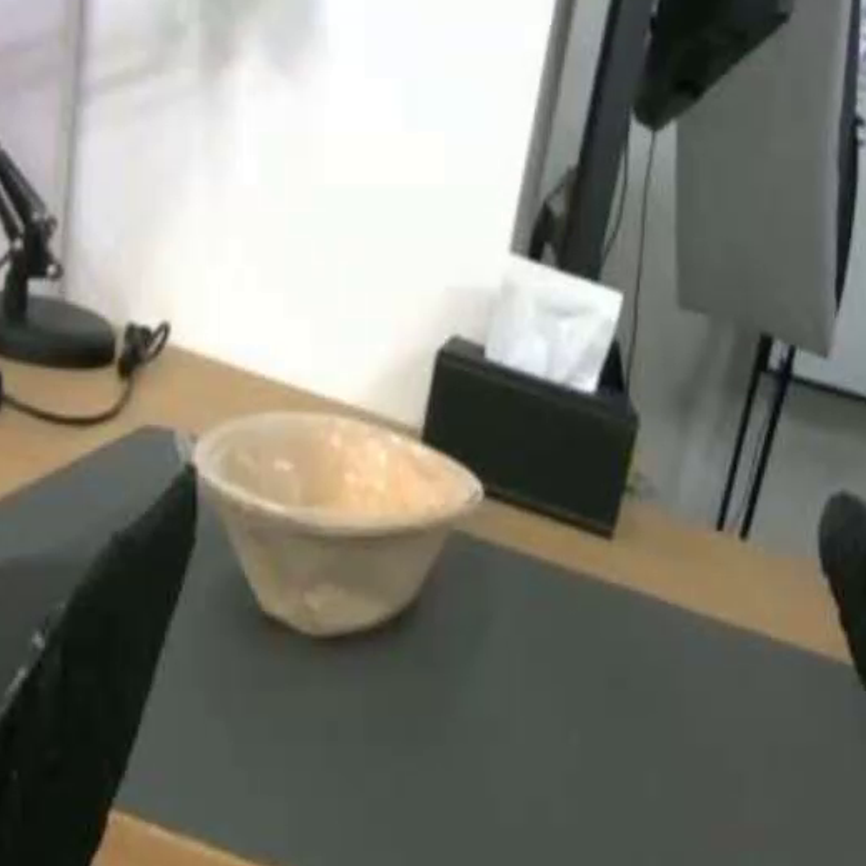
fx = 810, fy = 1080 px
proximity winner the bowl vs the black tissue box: The bowl
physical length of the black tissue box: 196 millimetres
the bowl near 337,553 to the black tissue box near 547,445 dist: 385 millimetres
